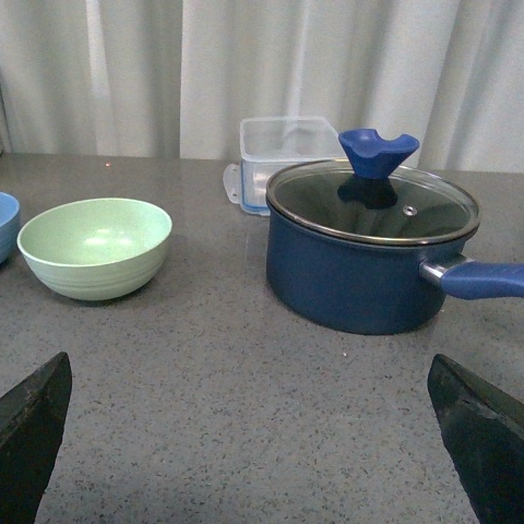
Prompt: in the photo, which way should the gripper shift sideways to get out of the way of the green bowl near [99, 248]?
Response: Right.

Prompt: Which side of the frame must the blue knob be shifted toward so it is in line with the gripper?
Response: Left.

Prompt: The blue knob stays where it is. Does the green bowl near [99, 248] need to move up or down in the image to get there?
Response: Up.

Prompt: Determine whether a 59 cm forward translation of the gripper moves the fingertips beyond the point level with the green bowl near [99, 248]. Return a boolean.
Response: True

